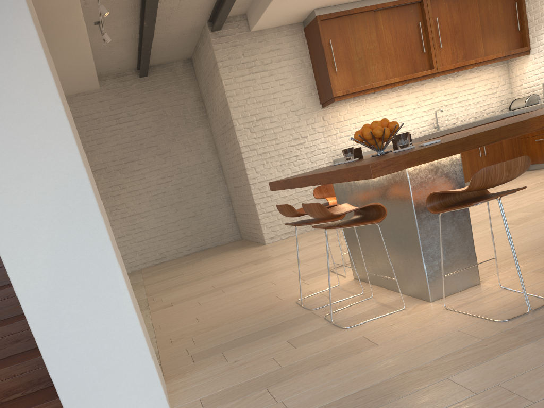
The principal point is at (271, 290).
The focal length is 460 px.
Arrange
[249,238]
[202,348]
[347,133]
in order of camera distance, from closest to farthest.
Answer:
[202,348] → [347,133] → [249,238]

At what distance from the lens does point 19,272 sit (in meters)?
2.00

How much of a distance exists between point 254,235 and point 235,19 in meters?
2.95

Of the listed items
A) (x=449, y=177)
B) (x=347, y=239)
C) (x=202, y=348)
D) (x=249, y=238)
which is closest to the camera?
(x=449, y=177)

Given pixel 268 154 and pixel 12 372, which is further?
pixel 268 154

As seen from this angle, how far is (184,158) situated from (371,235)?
5254mm

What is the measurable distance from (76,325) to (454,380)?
1668 mm

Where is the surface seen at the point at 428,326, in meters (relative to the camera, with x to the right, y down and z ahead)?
(0.85, 0.20, 2.51)

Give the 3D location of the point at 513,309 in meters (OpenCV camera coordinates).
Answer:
(1.27, 0.10, 2.42)

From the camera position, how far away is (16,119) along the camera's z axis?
190 centimetres

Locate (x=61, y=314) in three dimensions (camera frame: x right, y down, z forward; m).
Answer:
(-0.94, 0.11, 2.08)

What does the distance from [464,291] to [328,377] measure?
118cm

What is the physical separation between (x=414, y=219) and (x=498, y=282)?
2.09 ft

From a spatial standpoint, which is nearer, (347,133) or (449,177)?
(449,177)

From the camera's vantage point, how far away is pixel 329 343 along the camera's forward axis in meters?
2.64

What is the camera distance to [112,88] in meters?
7.24

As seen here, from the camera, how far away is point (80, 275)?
6.80ft

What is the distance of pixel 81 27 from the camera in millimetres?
4736

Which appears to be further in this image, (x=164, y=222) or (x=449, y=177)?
(x=164, y=222)

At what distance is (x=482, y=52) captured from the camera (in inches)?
268

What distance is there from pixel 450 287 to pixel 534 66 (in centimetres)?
610

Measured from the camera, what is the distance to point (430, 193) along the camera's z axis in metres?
2.71

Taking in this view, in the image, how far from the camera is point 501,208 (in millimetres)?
2298
